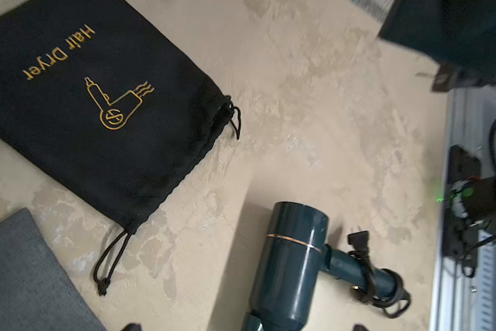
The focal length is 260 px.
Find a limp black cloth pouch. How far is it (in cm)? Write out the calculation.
Location: (69, 75)
Edge pixels: (6, 13), (166, 197)
Apparent size = √((166 - 6)² + (197 - 13)²) = 244 px
Physical size ≈ 25.7 cm
Depth = focal length × physical size / apparent size = 260 × 25.7 / 244 = 27.4 cm
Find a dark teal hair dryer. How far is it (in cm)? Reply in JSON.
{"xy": [297, 255], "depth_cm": 26.6}
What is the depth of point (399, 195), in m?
0.413
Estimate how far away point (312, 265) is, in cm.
26.8
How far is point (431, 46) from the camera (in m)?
0.141
